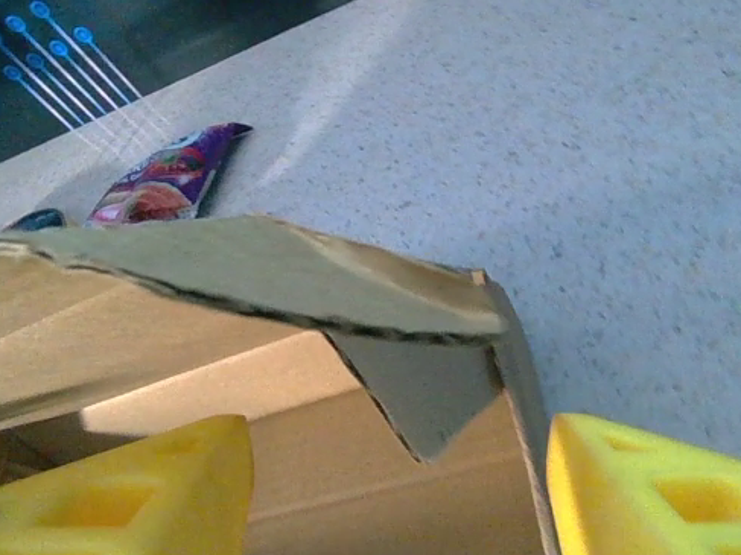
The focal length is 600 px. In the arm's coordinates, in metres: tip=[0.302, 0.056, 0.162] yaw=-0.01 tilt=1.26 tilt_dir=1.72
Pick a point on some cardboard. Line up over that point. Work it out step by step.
Cardboard: at (382, 491)
Going straight down, the gripper lands: below the picture
Offset right in the picture ~ -0.081 m
Offset up in the picture ~ 0.052 m
Picture right, in the arm's axes = (cos(yaw), sin(yaw)) = (cos(-0.01), sin(-0.01)) = (1.000, -0.010)
Picture up, in the arm's axes = (-sin(yaw), cos(yaw)) = (0.010, 1.000)
Move = offset right * picture right + offset up * picture up = -0.081 * (1.000, -0.010) + 0.052 * (0.010, 1.000) = (-0.080, 0.053) m
New position = tip + move = (0.302, 0.056) + (-0.080, 0.053) = (0.222, 0.109) m
Distance to move = sqrt((-0.080)**2 + 0.053**2) = 0.096 m
Lined up already (within 0.02 m)? 0.096 >= 0.02, so no
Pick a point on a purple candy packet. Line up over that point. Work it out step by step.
Purple candy packet: at (163, 189)
Going straight down, the gripper lands: below the picture
Offset right in the picture ~ -0.228 m
Offset up in the picture ~ 0.264 m
Picture right, in the arm's axes = (cos(yaw), sin(yaw)) = (cos(-0.01), sin(-0.01)) = (1.000, -0.010)
Picture up, in the arm's axes = (-sin(yaw), cos(yaw)) = (0.010, 1.000)
Move = offset right * picture right + offset up * picture up = -0.228 * (1.000, -0.010) + 0.264 * (0.010, 1.000) = (-0.225, 0.266) m
New position = tip + move = (0.302, 0.056) + (-0.225, 0.266) = (0.077, 0.322) m
Distance to move = sqrt((-0.225)**2 + 0.266**2) = 0.348 m
Lined up already (within 0.02 m)? 0.348 >= 0.02, so no
